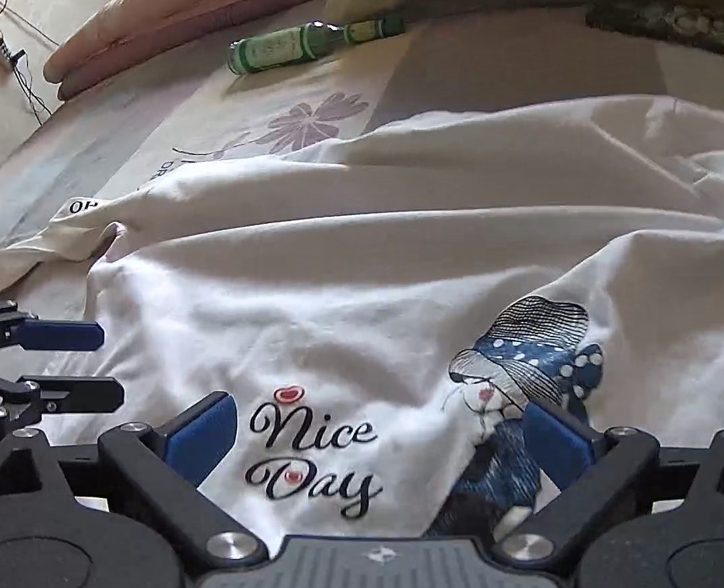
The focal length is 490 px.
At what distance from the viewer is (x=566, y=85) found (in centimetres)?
33.9

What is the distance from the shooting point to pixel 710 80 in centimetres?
28.7

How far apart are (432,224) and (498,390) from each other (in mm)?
100

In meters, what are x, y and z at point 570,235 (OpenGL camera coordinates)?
(0.097, 0.027, -0.219)

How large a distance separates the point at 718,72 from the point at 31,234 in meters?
0.773

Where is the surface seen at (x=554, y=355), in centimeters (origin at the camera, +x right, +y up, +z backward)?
(7.7, -2.5, -19.0)

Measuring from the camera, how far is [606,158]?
221 millimetres

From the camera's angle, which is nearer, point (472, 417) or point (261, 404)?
point (472, 417)

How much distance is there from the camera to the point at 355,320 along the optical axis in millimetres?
242

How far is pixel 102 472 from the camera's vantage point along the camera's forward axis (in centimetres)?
7.4

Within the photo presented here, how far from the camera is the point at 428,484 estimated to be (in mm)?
179

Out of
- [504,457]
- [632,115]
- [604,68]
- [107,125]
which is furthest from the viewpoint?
[107,125]

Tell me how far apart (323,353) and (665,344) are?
0.153 metres

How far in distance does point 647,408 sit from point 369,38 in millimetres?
517

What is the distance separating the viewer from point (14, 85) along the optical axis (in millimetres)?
1578

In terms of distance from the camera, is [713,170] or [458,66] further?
[458,66]

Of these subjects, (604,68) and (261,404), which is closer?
(261,404)

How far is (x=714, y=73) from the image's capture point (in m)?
0.290

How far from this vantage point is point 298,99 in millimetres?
497

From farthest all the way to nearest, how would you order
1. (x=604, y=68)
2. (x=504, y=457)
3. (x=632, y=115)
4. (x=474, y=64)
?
(x=474, y=64) > (x=604, y=68) > (x=632, y=115) > (x=504, y=457)

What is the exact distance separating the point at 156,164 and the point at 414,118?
341mm

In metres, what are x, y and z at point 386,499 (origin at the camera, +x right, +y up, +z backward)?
(0.009, -0.079, -0.181)

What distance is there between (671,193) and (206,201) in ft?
0.994
